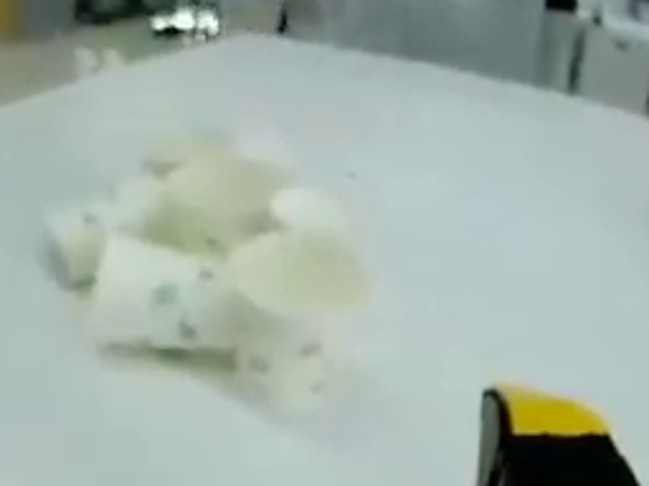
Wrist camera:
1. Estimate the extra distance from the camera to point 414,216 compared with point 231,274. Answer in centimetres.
23.6cm
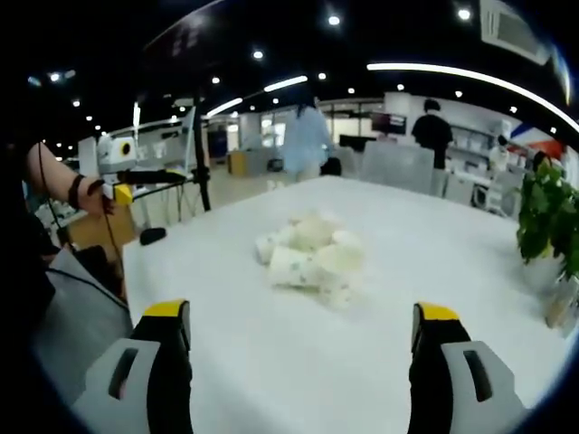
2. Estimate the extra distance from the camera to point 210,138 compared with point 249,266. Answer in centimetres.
461.0cm
